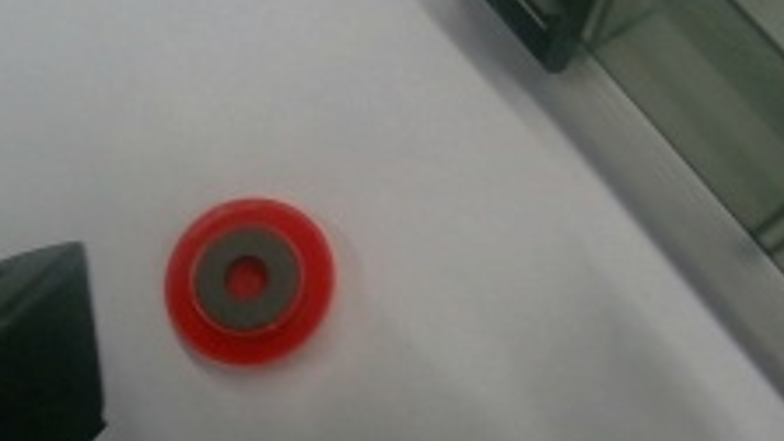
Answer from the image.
how wide the small red wheel at (250,278) is?
=> It's about 1.1 inches across.
Estimate the camera's range to the small red wheel at (250,278).
=> Roughly 5.1 inches from the viewpoint.
